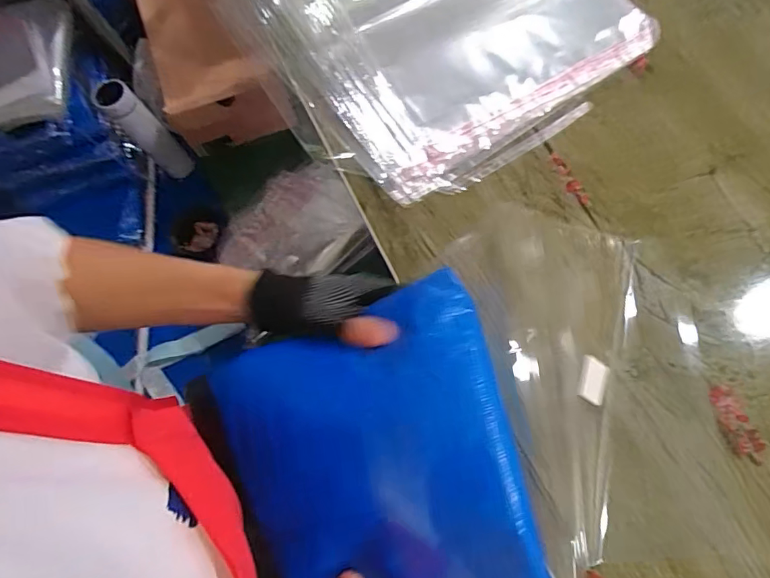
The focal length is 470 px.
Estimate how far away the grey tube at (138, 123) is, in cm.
99.8
